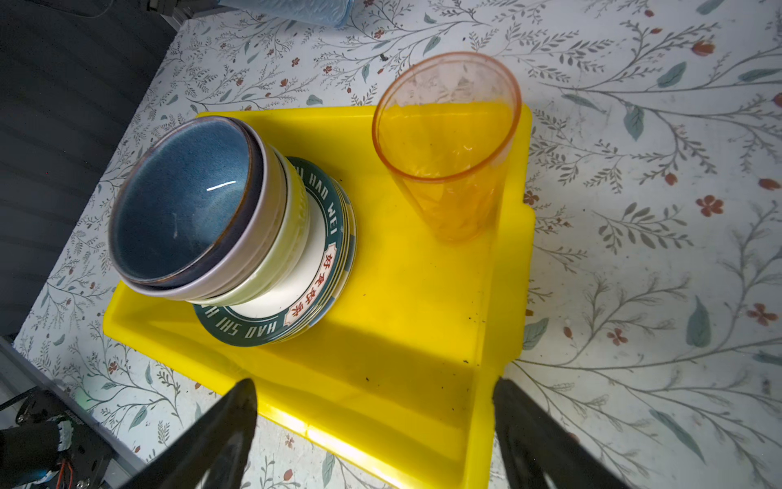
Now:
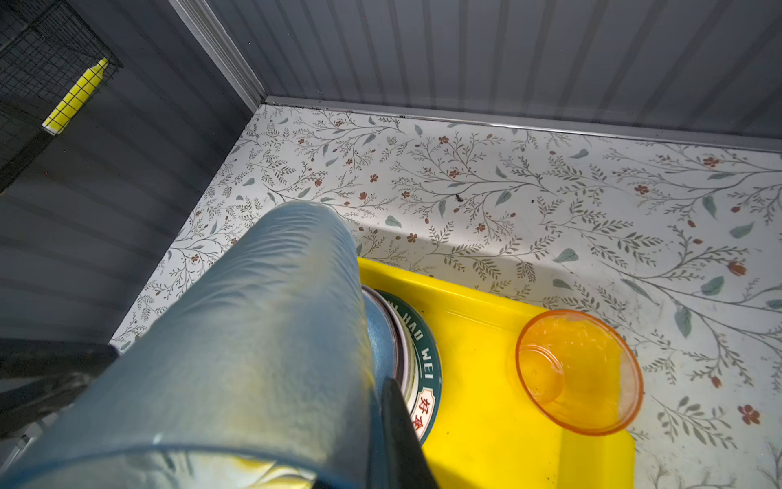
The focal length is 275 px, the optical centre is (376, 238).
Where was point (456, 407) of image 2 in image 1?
[374, 268]
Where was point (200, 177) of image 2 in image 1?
[126, 107]
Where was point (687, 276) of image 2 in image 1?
[641, 72]
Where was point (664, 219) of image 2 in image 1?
[616, 17]
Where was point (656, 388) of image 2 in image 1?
[598, 202]
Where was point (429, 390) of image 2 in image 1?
[333, 245]
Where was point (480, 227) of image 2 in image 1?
hidden
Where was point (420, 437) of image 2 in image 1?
[319, 292]
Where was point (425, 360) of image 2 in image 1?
[331, 216]
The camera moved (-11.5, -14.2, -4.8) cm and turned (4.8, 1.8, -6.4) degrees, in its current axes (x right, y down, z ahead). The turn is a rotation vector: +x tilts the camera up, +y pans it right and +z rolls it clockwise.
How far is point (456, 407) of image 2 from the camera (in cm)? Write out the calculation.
Same point in image 1: (374, 268)
Lens distortion: small, but non-square pixels can throw off triangulation
Estimated depth ≈ 33.8 cm
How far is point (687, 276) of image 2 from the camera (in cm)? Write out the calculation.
Same point in image 1: (641, 72)
Lens distortion: small, but non-square pixels can throw off triangulation
Estimated depth ≈ 33.4 cm
